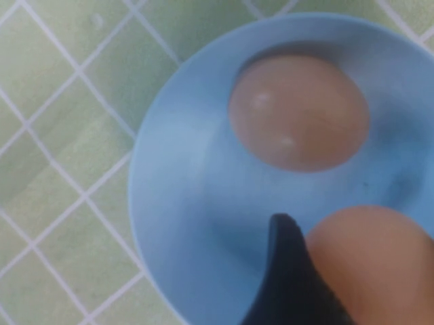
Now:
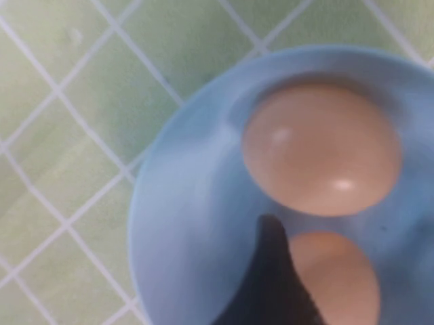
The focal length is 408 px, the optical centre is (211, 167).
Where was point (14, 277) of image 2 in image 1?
[33, 248]
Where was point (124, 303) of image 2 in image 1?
[139, 270]
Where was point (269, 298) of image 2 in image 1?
on the gripper
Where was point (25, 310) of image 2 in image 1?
[42, 280]
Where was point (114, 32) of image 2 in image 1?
[133, 17]
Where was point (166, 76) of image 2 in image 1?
[180, 55]
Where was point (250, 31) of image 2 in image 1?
[257, 13]
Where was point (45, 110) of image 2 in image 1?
[67, 89]
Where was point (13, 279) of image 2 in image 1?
[32, 251]
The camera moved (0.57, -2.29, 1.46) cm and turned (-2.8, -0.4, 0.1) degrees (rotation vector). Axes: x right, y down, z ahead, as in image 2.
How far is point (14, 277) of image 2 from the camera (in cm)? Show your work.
Same point in image 1: (33, 248)
Lens distortion: small
With the camera's turn undone = (33, 248) rotated by (2.8, 0.4, -0.1) degrees = (38, 228)
Shift in y = 228 − 277 = -49 px
Pixels from centre = 228 − 167 = 61 px
Depth = (focal length × move down − pixels from centre × move ahead) / shift = (408 × (-2.29) − 61 × 1.46) / (-49) = (-934.32 − 89.06) / (-49) = -1023.38 / (-49) = 20.9 cm
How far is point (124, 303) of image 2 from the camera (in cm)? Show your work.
Same point in image 1: (139, 270)
Lens distortion: small
With the camera's turn undone = (139, 270) rotated by (2.8, 0.4, -0.1) degrees = (143, 249)
Shift in y = 249 − 303 = -54 px
Pixels from centre = 249 − 167 = 82 px
Depth = (focal length × move down − pixels from centre × move ahead) / shift = (408 × (-2.29) − 82 × 1.46) / (-54) = (-934.32 − 119.72) / (-54) = -1054.04 / (-54) = 19.5 cm
